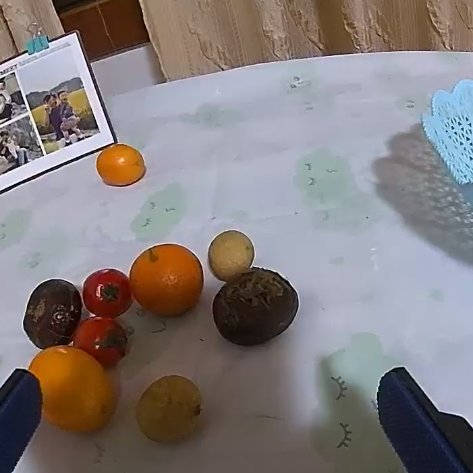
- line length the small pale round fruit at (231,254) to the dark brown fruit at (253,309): 5 centimetres
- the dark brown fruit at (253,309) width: 4 centimetres
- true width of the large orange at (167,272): 4 centimetres
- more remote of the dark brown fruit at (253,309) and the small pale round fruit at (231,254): the small pale round fruit
